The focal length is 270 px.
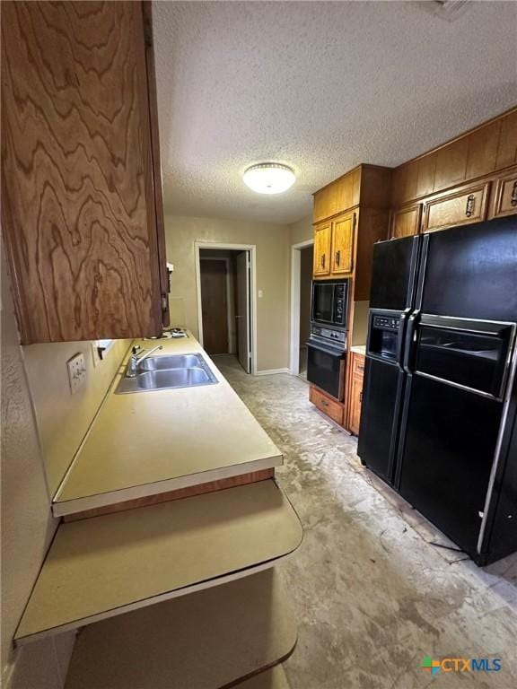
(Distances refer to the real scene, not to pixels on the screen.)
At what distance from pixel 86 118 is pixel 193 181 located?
2.24 metres

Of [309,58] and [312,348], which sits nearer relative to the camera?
[309,58]

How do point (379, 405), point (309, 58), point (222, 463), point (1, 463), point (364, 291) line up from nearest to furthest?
point (1, 463)
point (222, 463)
point (309, 58)
point (379, 405)
point (364, 291)

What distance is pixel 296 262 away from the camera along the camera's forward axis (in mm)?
4367

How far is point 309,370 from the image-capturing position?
3.21m

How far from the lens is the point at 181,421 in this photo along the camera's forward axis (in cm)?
122

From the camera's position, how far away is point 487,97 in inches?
57.1

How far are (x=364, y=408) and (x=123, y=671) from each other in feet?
6.16

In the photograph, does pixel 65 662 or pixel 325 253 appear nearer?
pixel 65 662

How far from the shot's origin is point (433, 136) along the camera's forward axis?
6.02 ft

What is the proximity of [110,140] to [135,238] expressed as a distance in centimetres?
21

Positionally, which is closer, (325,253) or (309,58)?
(309,58)

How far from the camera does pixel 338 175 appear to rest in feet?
8.11

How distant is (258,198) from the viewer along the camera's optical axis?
307 cm

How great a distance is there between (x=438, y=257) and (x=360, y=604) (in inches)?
71.0

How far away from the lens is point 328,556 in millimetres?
1518

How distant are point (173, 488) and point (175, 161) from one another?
7.68 ft

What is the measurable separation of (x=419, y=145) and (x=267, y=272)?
105 inches

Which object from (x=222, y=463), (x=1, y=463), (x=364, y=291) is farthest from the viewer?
(x=364, y=291)

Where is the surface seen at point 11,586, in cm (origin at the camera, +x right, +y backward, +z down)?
(-51, -56, 50)

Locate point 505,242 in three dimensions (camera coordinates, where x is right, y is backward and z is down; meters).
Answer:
(1.13, -1.24, -0.46)

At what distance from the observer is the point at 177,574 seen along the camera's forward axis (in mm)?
696

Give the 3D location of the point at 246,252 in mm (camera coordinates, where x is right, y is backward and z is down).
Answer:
(-195, -4398, -1484)
